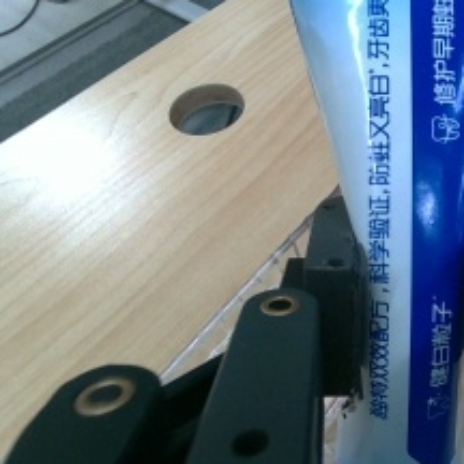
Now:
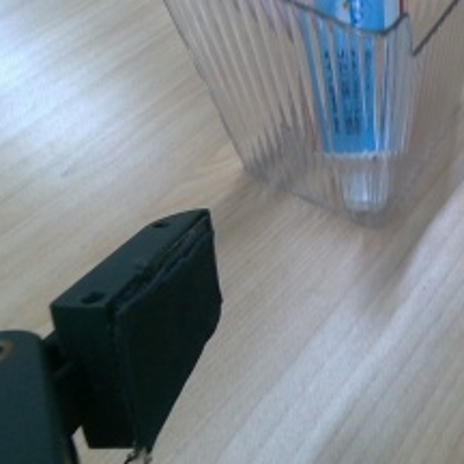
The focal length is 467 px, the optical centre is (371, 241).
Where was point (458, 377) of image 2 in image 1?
out of view
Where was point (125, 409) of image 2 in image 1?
on the gripper
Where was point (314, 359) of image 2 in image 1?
out of view
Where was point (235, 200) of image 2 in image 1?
out of view
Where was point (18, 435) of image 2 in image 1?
on the gripper
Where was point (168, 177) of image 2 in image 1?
out of view
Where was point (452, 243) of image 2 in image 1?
out of view
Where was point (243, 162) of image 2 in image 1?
out of view
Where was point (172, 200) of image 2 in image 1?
out of view
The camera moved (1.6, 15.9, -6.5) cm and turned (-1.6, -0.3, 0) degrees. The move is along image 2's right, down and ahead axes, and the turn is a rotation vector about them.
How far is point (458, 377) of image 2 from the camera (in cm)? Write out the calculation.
In image 1: out of view, so can't triangulate
Depth: about 18.3 cm
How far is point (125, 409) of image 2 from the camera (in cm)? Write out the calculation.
In image 1: it moves with the camera, so can't triangulate
Depth: about 7.0 cm
